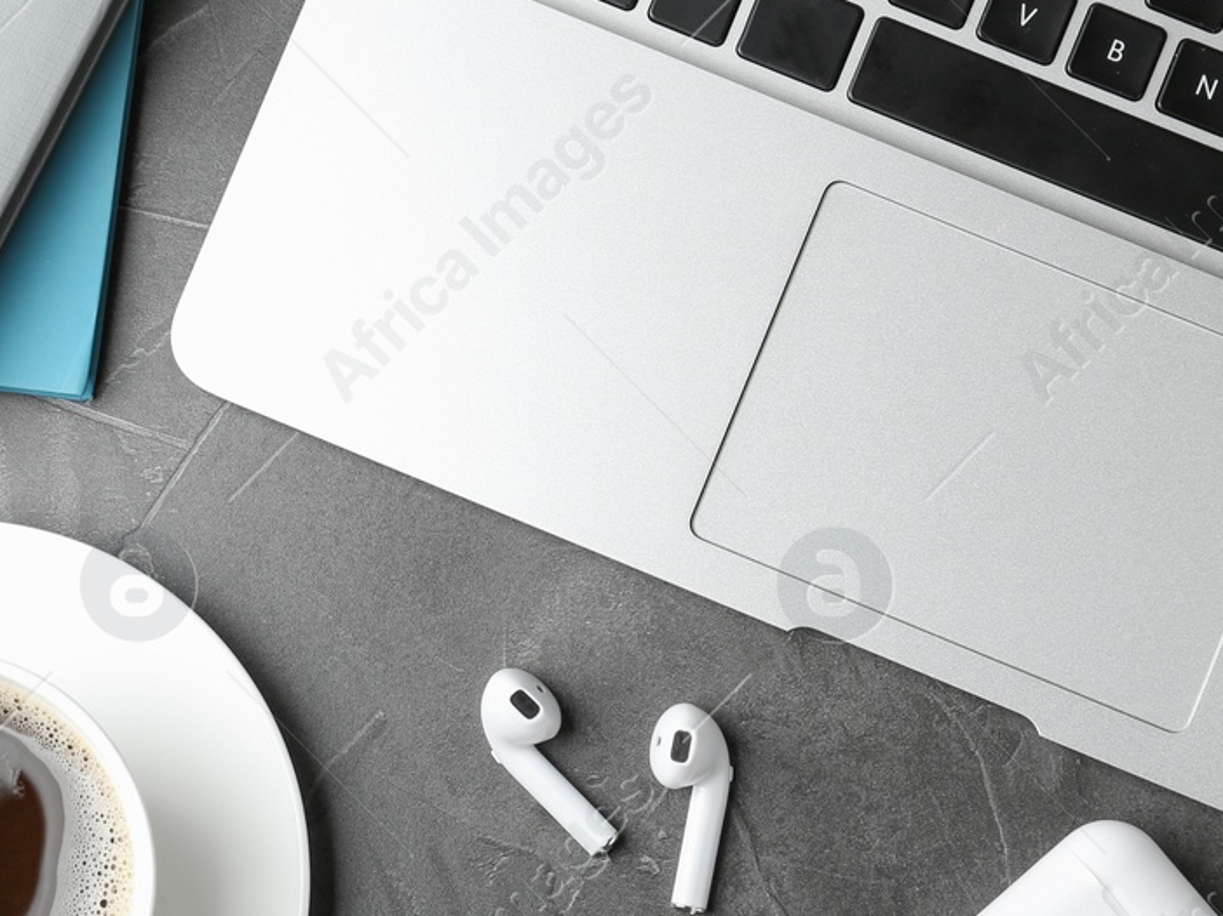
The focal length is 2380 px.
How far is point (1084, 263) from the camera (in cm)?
45.2
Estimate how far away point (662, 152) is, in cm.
45.3
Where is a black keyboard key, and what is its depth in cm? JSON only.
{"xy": [1082, 143], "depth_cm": 45.1}
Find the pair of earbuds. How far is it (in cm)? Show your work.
Position in the image: (570, 808)
Edge pixels: (481, 706), (718, 826)
Span in the image = √((718 - 481)² + (826 - 706)²) = 266 px
Actual span ≈ 5.3 cm
Distance = focal length × actual span / span in the image = 2380 × 5.3 / 266 = 47.4 cm
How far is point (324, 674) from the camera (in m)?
0.481
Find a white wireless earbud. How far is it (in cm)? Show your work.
Position in the image: (709, 794)
Edge pixels: (687, 702), (701, 911)
Span in the image = √((701 - 687)² + (911 - 702)²) = 209 px
Actual span ≈ 4.2 cm
Distance = focal length × actual span / span in the image = 2380 × 4.2 / 209 = 47.8 cm
